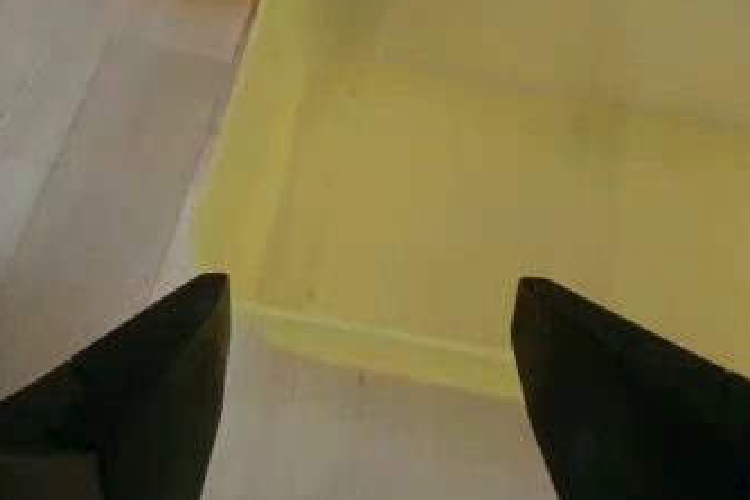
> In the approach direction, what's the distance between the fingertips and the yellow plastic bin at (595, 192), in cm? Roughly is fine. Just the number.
13
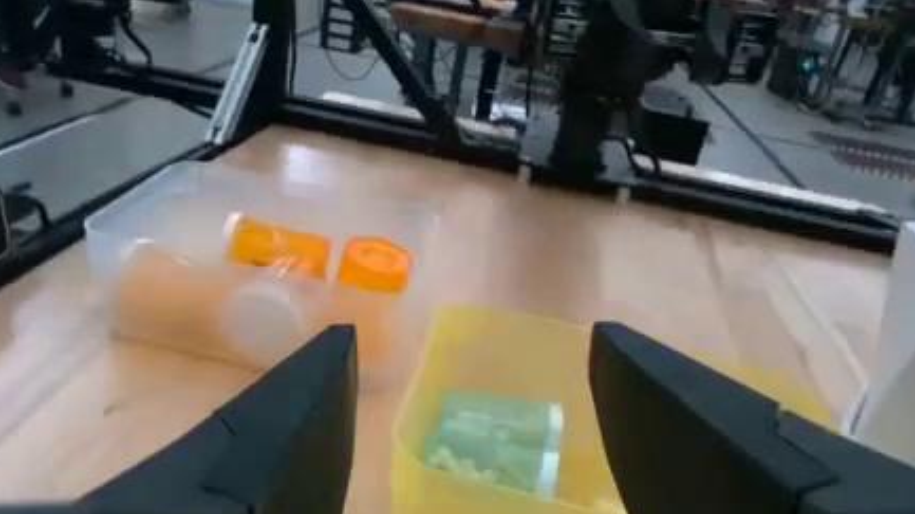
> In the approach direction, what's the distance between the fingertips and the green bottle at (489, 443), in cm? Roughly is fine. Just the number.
18
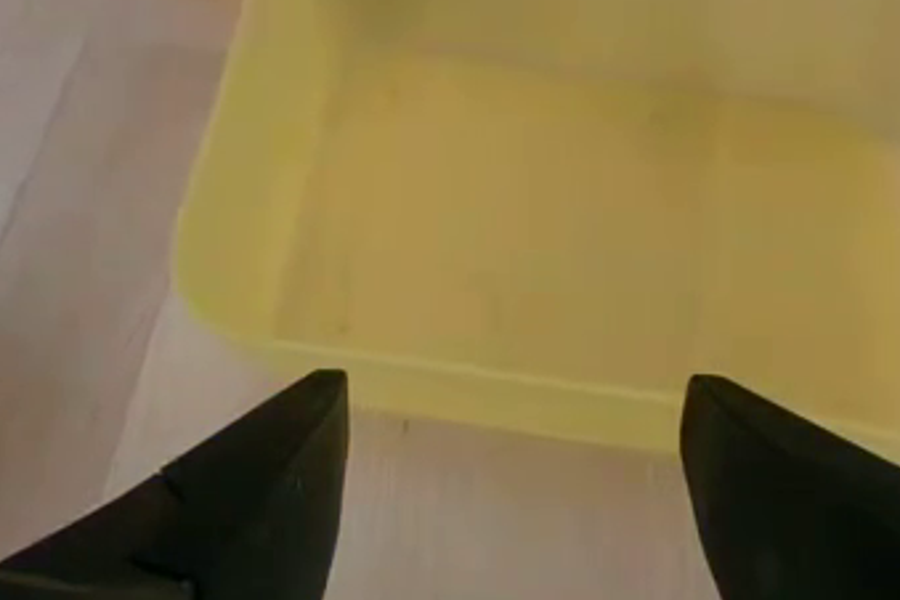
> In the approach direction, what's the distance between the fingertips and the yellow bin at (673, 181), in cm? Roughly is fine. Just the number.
14
